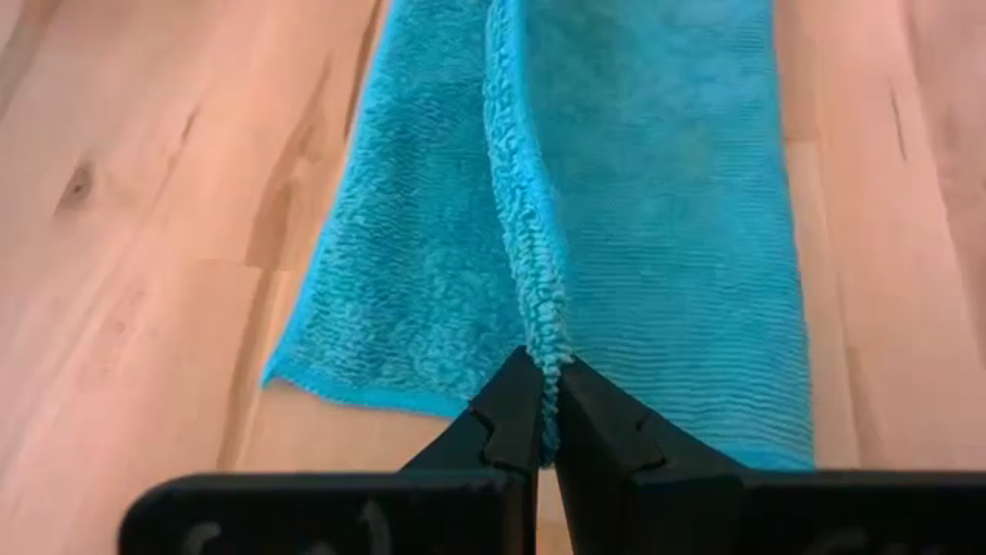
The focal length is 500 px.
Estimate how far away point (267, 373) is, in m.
0.143
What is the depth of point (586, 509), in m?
0.074
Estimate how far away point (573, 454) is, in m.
0.080
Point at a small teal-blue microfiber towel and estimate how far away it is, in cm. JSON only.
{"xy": [635, 207], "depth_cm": 16.5}
